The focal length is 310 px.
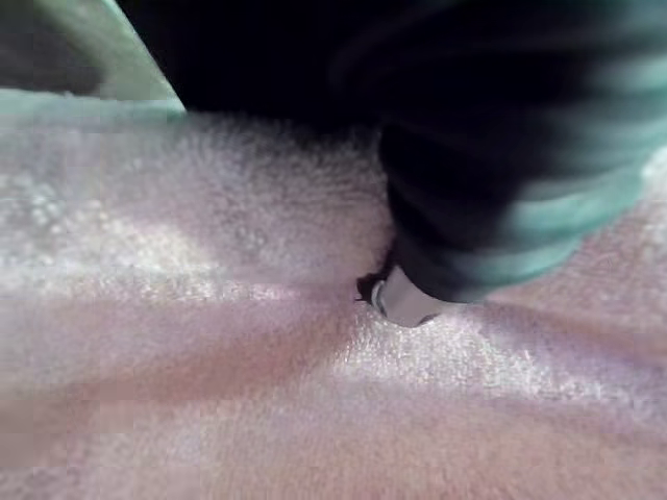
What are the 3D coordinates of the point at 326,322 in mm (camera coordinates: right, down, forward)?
(-5, 24, 124)

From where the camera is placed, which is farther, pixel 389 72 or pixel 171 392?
pixel 171 392

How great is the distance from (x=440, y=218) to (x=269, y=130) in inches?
2.68

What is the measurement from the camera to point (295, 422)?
0.390ft

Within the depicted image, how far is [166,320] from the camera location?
0.134 meters

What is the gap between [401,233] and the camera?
8.2 centimetres

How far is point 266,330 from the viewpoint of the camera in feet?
0.417

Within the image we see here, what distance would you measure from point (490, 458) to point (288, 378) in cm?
7.6

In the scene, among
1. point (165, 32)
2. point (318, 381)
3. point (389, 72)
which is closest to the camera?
point (389, 72)

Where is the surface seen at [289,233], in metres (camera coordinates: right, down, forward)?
(-0.019, -0.010, 0.114)

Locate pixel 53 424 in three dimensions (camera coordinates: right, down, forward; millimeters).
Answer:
(-112, 64, 125)

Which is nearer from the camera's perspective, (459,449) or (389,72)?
(389,72)

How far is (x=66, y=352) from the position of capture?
0.446ft

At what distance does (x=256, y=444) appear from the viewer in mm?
118

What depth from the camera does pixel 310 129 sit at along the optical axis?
0.338 feet

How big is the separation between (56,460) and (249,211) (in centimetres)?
11.7

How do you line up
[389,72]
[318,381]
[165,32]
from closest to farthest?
[389,72] → [165,32] → [318,381]

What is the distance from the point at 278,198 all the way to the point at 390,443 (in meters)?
0.095

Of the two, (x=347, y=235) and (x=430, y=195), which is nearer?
(x=430, y=195)

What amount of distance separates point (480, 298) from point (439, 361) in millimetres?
37

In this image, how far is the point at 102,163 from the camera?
0.117 m

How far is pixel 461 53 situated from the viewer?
49mm
